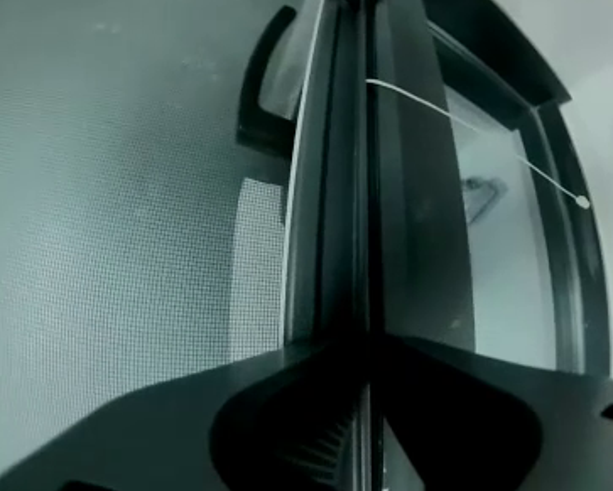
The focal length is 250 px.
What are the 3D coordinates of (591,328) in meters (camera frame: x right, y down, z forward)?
(0.650, 0.225, 0.359)

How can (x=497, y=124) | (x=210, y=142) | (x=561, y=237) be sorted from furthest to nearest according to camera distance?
(x=497, y=124)
(x=561, y=237)
(x=210, y=142)

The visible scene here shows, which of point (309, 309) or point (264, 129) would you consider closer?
point (309, 309)

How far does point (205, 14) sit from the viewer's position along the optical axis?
195 millimetres

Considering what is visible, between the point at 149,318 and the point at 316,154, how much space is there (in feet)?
0.464

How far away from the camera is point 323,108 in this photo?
0.438 ft

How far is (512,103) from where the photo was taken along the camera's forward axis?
519mm

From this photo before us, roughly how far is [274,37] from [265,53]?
0.054 feet

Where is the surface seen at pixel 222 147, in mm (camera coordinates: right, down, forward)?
(-66, -72, 185)

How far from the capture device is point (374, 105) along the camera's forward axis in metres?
0.133

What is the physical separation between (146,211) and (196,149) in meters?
0.057

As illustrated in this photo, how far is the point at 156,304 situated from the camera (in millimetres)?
156

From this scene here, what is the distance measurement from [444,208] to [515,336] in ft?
1.598

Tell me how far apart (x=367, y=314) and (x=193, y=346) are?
0.114 metres

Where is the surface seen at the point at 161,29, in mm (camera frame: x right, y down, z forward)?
(-144, -188, 178)

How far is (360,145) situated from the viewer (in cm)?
13.0

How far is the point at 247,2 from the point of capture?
0.214m

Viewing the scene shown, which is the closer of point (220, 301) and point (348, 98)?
point (348, 98)

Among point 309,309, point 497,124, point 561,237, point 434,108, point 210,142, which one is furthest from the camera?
point 497,124

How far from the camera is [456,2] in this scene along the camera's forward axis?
300 mm

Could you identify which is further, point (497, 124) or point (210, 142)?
point (497, 124)

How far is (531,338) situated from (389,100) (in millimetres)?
608

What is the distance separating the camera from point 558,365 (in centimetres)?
41.3
